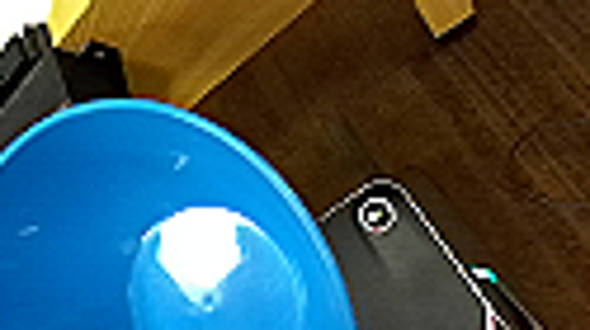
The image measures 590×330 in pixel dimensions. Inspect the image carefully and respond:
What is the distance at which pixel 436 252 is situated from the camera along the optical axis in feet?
1.986

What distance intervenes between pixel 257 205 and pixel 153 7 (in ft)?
0.583

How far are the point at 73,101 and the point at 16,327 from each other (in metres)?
0.141

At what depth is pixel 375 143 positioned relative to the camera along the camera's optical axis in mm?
968

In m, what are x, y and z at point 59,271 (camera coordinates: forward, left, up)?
(0.181, 0.103, -0.046)

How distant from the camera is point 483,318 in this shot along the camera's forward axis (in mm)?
557

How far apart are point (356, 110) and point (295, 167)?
8.10 inches

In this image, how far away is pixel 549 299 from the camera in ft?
2.590

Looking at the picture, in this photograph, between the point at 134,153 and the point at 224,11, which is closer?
the point at 134,153

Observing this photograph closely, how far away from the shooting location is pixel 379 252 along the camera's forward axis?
2.142 feet

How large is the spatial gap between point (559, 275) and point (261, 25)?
748 mm

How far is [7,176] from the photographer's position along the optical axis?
0.159 m

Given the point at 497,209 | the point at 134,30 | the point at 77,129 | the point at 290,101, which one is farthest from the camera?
the point at 290,101

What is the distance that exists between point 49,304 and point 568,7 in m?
0.938

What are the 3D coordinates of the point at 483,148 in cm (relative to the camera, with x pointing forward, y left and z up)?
(85.8, -37.3, 3.2)

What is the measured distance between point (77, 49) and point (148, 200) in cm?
15.1

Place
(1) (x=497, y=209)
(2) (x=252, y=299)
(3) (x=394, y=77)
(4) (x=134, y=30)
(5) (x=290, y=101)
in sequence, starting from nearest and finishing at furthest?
(2) (x=252, y=299)
(4) (x=134, y=30)
(1) (x=497, y=209)
(3) (x=394, y=77)
(5) (x=290, y=101)

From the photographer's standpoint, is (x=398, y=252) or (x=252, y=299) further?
(x=398, y=252)

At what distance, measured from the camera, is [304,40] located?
1.078 meters

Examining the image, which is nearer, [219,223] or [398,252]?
[219,223]

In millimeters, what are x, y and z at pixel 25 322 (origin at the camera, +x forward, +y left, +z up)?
(172, 112, -66)

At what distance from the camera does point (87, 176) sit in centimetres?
17.0

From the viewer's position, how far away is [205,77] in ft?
1.198
